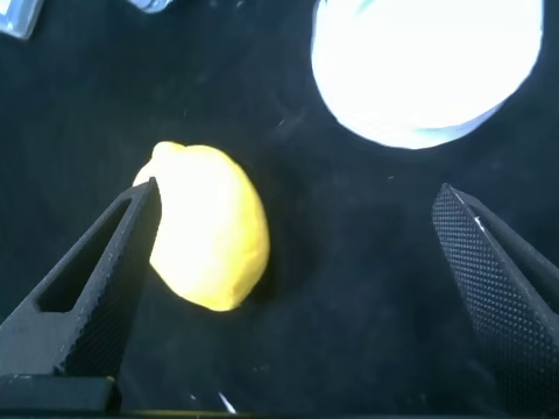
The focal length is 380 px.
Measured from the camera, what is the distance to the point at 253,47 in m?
0.223

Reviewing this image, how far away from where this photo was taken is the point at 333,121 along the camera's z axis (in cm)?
20.9

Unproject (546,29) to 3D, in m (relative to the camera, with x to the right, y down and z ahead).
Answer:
(0.131, -0.088, 0.188)

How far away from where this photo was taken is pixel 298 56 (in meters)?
0.216

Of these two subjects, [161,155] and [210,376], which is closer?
[161,155]

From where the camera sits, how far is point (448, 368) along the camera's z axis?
189 mm

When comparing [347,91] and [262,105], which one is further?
[262,105]

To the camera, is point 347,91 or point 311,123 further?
point 311,123

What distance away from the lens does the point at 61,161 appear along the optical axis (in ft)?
0.816

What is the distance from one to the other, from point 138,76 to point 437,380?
0.246 metres

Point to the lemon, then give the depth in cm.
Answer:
(209, 242), 16.2 cm

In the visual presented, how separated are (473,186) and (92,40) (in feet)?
0.826

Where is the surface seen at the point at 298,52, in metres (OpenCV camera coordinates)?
(0.011, -0.089, 0.216)

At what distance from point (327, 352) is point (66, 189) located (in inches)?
7.67

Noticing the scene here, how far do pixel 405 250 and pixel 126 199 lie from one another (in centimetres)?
14.3

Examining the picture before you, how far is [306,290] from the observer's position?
0.680 feet

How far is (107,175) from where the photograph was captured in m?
0.240

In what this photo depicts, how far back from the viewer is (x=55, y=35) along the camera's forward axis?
0.840ft
